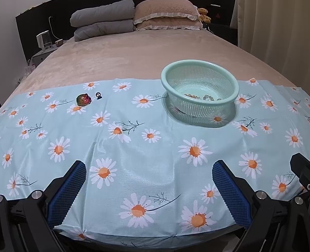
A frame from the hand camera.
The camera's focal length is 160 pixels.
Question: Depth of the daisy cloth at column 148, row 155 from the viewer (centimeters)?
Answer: It's roughly 30.7 centimeters from the lens.

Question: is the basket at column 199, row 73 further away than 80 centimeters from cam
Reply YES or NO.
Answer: NO.

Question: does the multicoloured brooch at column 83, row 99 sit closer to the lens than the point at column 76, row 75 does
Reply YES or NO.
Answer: YES.

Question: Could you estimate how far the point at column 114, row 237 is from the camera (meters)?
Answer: The point at column 114, row 237 sits about 0.220 meters away.

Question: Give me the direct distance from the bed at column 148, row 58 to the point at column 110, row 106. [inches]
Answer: Somewhere around 14.7 inches.

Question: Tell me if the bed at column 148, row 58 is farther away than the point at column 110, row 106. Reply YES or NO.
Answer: YES.

